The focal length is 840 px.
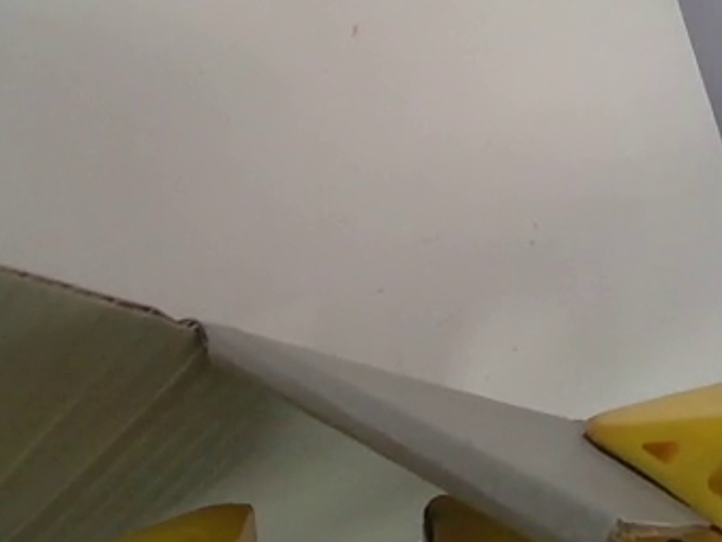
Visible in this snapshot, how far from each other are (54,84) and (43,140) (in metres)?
0.02

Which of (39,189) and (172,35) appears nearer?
(39,189)

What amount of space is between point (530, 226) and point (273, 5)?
165 mm

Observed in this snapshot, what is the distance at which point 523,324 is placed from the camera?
0.37 metres

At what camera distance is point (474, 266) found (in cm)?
35.6

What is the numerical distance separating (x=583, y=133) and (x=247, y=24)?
0.23 meters

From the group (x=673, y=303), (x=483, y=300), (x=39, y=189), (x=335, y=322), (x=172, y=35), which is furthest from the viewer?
(x=673, y=303)

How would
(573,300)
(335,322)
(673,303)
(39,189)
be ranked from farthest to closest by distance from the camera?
1. (673,303)
2. (573,300)
3. (335,322)
4. (39,189)

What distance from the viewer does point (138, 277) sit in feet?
0.77

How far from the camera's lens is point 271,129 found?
28.3cm

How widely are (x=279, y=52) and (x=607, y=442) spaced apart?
0.18 metres

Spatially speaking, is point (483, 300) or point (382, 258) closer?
point (382, 258)

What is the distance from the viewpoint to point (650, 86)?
20.95 inches

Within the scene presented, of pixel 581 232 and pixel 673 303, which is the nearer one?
pixel 581 232

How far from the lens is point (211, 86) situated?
0.27m

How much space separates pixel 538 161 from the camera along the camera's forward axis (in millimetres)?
411

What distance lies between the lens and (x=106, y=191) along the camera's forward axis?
0.23 m

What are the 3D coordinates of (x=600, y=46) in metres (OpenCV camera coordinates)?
(0.140, -0.132, 0.489)

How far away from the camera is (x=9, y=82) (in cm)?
21.6

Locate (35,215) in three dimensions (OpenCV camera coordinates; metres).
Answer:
(-0.085, -0.015, 0.216)

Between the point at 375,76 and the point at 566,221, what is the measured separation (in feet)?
0.47

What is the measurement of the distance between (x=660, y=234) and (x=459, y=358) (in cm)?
22.0

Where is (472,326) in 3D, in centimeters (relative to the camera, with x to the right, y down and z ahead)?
(4.5, 2.2, 34.7)
